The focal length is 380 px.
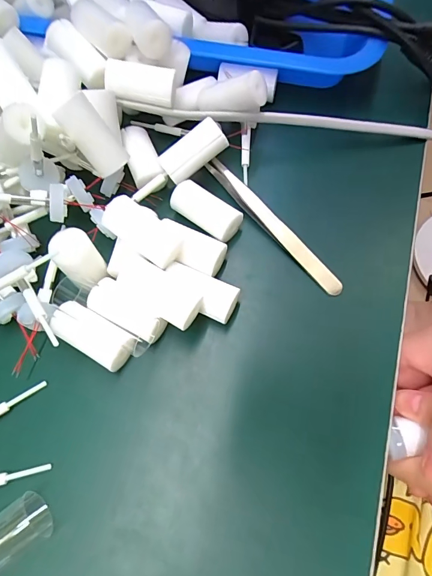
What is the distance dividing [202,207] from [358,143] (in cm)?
11.6

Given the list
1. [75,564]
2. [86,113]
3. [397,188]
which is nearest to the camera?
[75,564]

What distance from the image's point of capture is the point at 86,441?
18.6cm

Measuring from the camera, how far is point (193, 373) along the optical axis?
0.198 m

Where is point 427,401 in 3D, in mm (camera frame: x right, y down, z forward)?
(105, 56, 187)

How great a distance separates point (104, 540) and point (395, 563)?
272mm

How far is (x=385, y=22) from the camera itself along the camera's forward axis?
23.3cm

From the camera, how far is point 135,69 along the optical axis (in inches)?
8.68

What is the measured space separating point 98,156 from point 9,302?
9.0cm

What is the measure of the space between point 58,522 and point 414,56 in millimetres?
333

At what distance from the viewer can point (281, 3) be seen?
0.270m

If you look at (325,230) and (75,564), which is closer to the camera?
(75,564)

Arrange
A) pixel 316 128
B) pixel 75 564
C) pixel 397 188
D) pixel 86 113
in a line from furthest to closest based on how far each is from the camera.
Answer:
1. pixel 397 188
2. pixel 316 128
3. pixel 86 113
4. pixel 75 564

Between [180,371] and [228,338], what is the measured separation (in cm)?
3.1

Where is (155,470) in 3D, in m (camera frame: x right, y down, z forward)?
(-0.029, 0.086, 0.178)

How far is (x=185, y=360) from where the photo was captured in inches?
7.87

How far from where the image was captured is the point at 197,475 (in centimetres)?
17.6

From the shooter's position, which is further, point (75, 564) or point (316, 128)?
point (316, 128)

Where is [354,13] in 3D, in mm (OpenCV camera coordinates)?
(89, -176, 241)

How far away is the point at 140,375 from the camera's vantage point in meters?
0.197

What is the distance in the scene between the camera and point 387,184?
26.8cm

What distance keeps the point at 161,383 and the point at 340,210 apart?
7.24 inches

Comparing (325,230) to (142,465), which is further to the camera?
(325,230)
